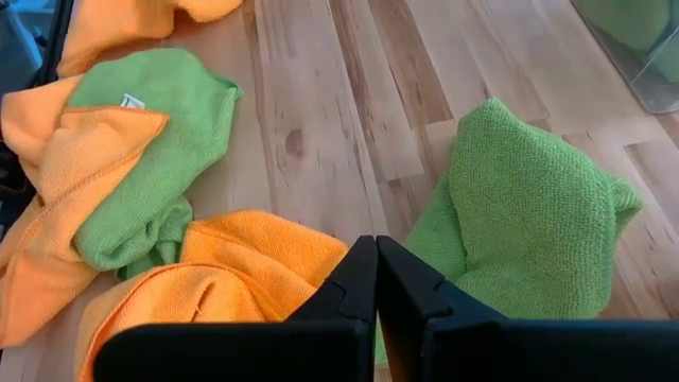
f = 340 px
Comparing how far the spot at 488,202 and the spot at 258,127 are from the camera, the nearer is the spot at 488,202.
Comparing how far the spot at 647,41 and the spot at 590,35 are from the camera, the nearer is the spot at 647,41.
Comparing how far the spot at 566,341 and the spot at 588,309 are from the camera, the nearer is the spot at 566,341.
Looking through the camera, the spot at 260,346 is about 3.5 centimetres away.
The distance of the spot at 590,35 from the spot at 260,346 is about 45.8 centimetres.
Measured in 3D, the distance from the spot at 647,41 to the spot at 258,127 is 36.7 centimetres.
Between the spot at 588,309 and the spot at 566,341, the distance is 19.5 centimetres.
